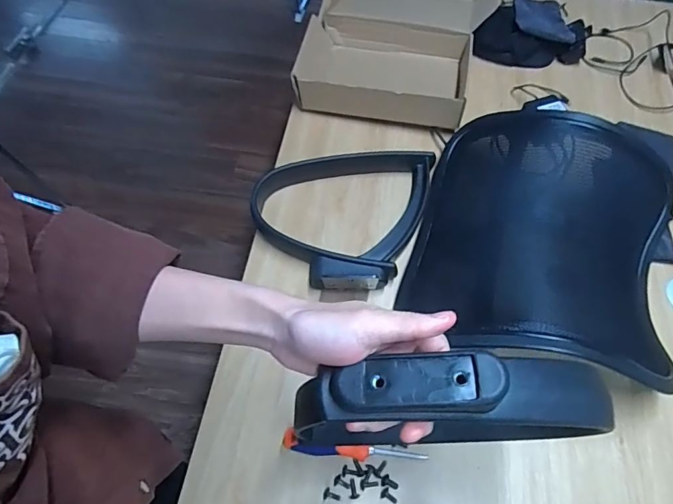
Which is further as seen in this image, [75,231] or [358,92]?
[358,92]

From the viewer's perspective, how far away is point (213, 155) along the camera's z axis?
1.90m

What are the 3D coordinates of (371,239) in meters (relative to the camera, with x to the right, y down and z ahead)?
(0.057, -0.020, 0.719)

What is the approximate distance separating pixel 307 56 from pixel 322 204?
42.0 cm

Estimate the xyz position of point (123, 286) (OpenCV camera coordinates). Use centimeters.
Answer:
(-15.3, 2.5, 33.8)

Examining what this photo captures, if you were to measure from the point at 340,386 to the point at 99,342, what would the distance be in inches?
7.31

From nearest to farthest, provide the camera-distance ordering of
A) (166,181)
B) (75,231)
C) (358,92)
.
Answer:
(75,231)
(358,92)
(166,181)

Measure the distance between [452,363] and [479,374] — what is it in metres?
0.02

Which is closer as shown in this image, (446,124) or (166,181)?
(446,124)

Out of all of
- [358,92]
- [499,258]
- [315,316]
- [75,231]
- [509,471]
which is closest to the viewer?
[315,316]

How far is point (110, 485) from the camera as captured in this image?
1.436ft

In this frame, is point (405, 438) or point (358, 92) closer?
point (405, 438)

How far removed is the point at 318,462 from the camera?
1.896 ft

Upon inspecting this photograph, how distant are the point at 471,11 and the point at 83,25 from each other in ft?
7.07

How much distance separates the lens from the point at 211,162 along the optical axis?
73.68 inches

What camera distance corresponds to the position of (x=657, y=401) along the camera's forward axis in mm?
599

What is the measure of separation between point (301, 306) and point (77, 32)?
8.833ft

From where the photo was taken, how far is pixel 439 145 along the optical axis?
843 mm

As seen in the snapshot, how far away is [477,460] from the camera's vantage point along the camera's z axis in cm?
56.9

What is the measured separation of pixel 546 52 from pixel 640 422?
0.76 meters

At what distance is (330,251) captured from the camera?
69.3 centimetres

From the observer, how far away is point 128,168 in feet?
6.09

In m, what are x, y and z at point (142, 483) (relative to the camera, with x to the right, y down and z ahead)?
(-0.203, 0.245, 0.490)
